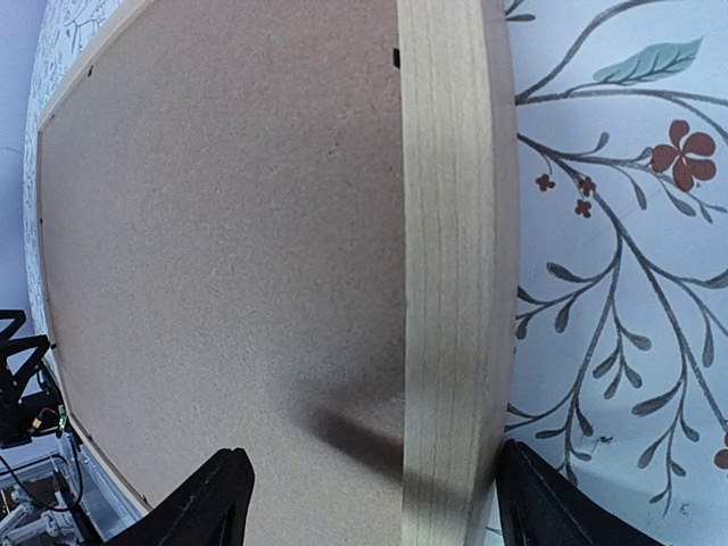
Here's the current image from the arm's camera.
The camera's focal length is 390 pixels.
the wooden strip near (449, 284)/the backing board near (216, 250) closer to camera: The wooden strip
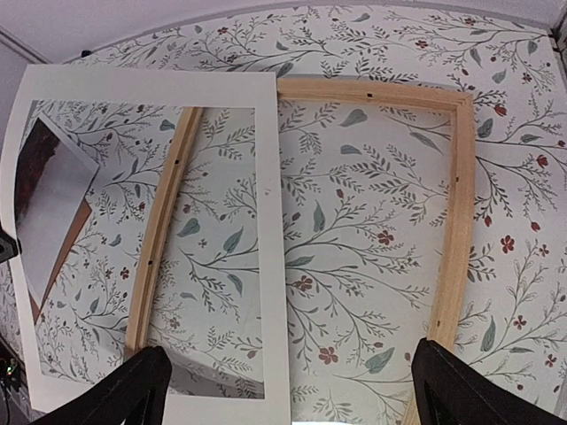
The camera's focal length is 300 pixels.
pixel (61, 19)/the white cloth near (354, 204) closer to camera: The white cloth near (354, 204)
